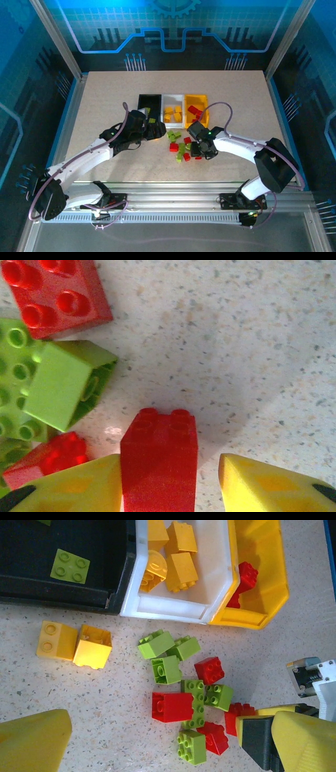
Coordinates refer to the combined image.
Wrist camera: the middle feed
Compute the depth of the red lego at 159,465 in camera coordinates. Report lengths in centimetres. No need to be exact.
8 cm
